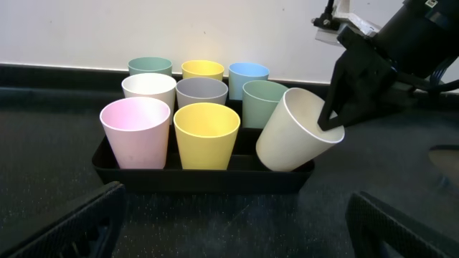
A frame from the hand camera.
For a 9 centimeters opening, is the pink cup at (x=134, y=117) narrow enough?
Yes.
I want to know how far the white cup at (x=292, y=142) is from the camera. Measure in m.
0.240 meters.
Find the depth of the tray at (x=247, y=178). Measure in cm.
27.0 centimeters.
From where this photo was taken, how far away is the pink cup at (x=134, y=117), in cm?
28.7 centimeters.
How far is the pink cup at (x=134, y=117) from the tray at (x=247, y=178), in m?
0.157 meters.
